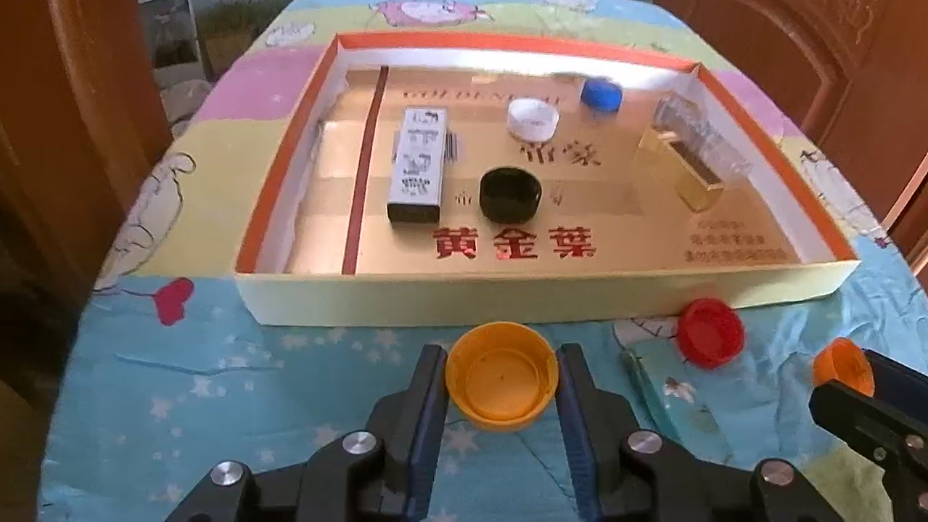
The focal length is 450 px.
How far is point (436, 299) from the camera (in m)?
0.156
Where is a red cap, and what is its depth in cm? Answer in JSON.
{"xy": [709, 332], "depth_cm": 17.4}
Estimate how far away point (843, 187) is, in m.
0.304
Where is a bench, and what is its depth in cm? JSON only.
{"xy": [233, 374], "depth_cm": 14.1}
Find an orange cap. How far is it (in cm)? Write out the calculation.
Position in the image: (501, 382)
Edges: (501, 321), (501, 430)
Size in pixels = 430 - 321 = 109 px
True size ≈ 2.9 cm
Distance = focal length * true size / size in pixels = 450 * 2.9 / 109 = 12.0 cm
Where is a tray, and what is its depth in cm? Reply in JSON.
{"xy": [508, 298], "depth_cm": 16.1}
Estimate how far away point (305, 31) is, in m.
0.369
